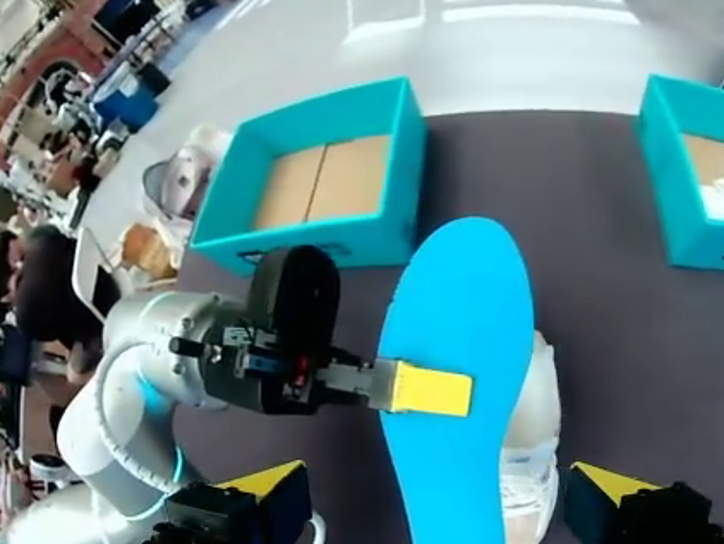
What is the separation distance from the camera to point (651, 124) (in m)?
0.420

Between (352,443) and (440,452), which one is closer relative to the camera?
(440,452)

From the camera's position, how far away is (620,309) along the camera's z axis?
408 millimetres

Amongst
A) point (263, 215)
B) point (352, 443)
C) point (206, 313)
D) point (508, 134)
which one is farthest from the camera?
point (263, 215)

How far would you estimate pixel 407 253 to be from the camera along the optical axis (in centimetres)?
54.5

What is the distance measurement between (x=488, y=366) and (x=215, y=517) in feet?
0.494

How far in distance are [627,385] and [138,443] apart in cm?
55.7

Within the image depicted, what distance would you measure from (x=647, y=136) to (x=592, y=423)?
490 mm

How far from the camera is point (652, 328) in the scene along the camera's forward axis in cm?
37.7

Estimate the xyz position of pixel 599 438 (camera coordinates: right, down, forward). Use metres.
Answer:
(0.303, 0.209, 0.355)

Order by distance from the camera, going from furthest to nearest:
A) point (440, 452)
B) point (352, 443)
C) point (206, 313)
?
point (352, 443), point (206, 313), point (440, 452)

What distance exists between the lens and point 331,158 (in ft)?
2.377

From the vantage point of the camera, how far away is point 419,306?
208mm

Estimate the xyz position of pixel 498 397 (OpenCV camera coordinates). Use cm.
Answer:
(6.8, 6.3, 16.6)

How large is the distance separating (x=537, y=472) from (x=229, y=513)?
32.8 cm

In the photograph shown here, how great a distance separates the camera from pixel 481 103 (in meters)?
1.260

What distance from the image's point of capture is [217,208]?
651mm

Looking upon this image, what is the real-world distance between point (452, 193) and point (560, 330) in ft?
0.942

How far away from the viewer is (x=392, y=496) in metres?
0.436

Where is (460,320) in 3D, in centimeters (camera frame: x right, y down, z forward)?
(5.4, 2.6, 19.2)

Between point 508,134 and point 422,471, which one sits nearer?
point 422,471

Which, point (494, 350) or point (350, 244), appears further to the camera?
point (350, 244)

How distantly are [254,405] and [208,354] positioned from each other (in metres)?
0.050
